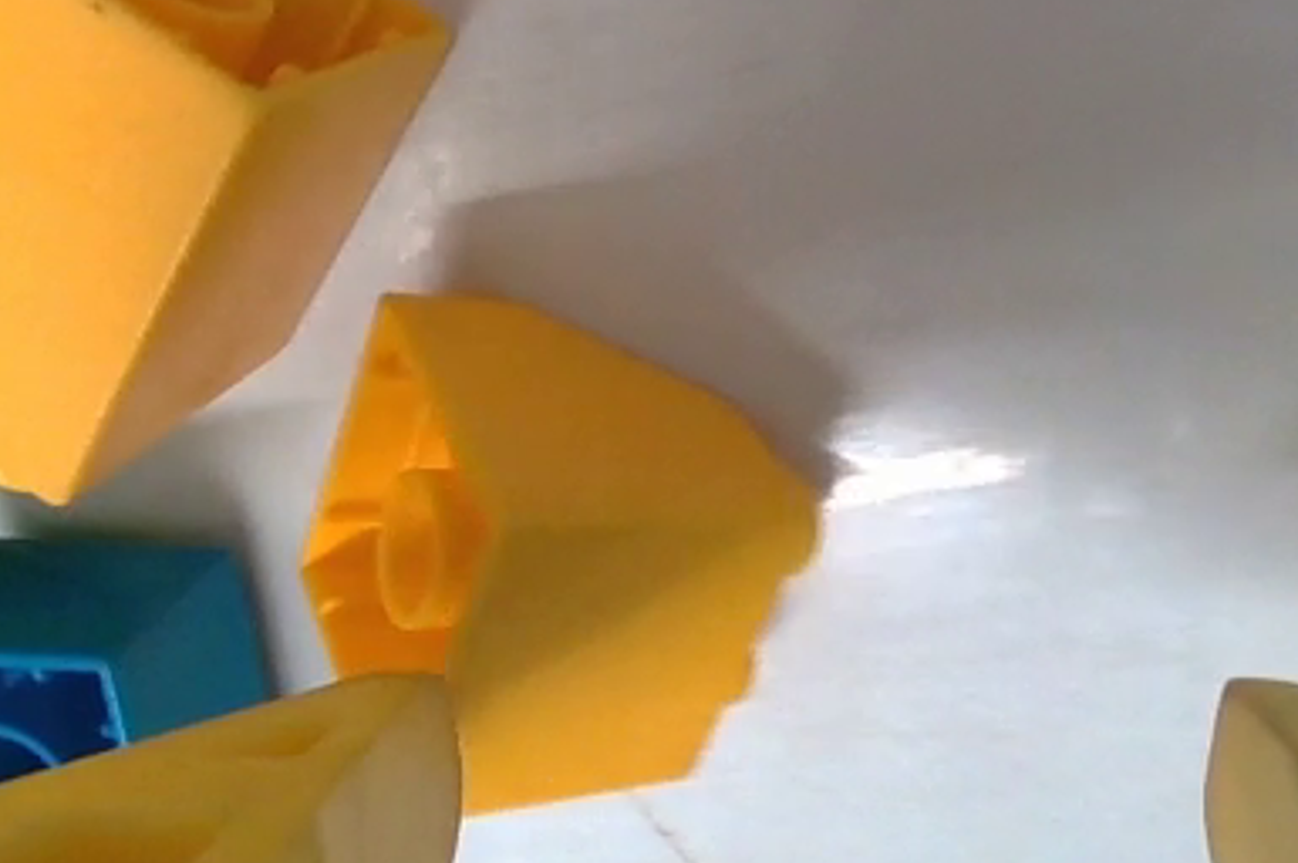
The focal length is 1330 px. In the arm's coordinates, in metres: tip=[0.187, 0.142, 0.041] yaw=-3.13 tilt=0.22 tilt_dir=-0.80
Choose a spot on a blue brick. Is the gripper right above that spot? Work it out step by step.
Blue brick: at (15, 689)
Going straight down, the gripper lands at: (885, 531)
Gap right in the image ≈ -0.079 m
Gap up in the image ≈ -0.014 m
Image right, in the arm's axes = (cos(yaw), sin(yaw)) = (cos(-3.13), sin(-3.13)) = (-1.000, -0.012)
Image up, in the arm's axes = (-sin(yaw), cos(yaw)) = (0.012, -1.000)
Move = gap right * image right + gap up * image up = -0.079 * (-1.000, -0.012) + (-0.014) * (0.012, -1.000) = (0.079, 0.015) m
New position = tip + move = (0.187, 0.142) + (0.079, 0.015) = (0.266, 0.157) m
Length of the move = sqrt(0.079^2 + 0.015^2) = 0.080 m
Lined up (within 0.02 m)? 0.080 >= 0.02, so no
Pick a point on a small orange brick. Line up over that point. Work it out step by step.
Small orange brick: at (554, 571)
Going straight down, the gripper lands at: (885, 531)
Gap right in the image ≈ -0.023 m
Gap up in the image ≈ 0.008 m (measured in the arm's xy plane; from this camera angle, the point appears below the landing spot)
Image right, in the arm's axes = (cos(yaw), sin(yaw)) = (cos(-3.13), sin(-3.13)) = (-1.000, -0.012)
Image up, in the arm's axes = (-sin(yaw), cos(yaw)) = (0.012, -1.000)
Move = gap right * image right + gap up * image up = -0.023 * (-1.000, -0.012) + 0.008 * (0.012, -1.000) = (0.023, -0.008) m
New position = tip + move = (0.187, 0.142) + (0.023, -0.008) = (0.210, 0.134) m
Length of the move = sqrt(0.023^2 + (-0.008)^2) = 0.024 m
Lined up before the move (within 0.02 m)? 0.024 >= 0.02, so no
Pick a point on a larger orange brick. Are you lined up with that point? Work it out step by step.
Larger orange brick: at (65, 139)
Going straight down, the gripper lands at: (885, 531)
Gap right in the image ≈ -0.054 m
Gap up in the image ≈ 0.042 m
Image right, in the arm's axes = (cos(yaw), sin(yaw)) = (cos(-3.13), sin(-3.13)) = (-1.000, -0.012)
Image up, in the arm's axes = (-sin(yaw), cos(yaw)) = (0.012, -1.000)
Move = gap right * image right + gap up * image up = -0.054 * (-1.000, -0.012) + 0.042 * (0.012, -1.000) = (0.055, -0.041) m
New position = tip + move = (0.187, 0.142) + (0.055, -0.041) = (0.242, 0.101) m
Length of the move = sqrt(0.055^2 + (-0.041)^2) = 0.069 m
Lined up (within 0.02 m)? 0.069 >= 0.02, so no
